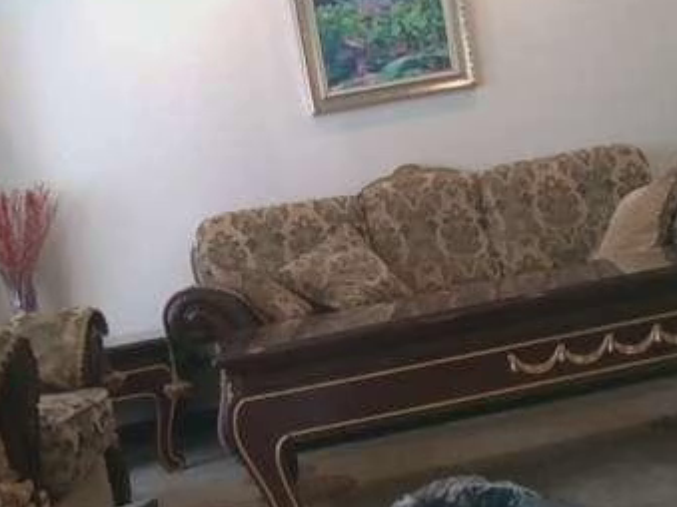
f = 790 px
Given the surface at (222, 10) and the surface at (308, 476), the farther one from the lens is the surface at (222, 10).
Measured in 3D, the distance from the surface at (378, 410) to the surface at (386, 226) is 1.9 m.
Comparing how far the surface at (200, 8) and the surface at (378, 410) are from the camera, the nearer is the surface at (378, 410).
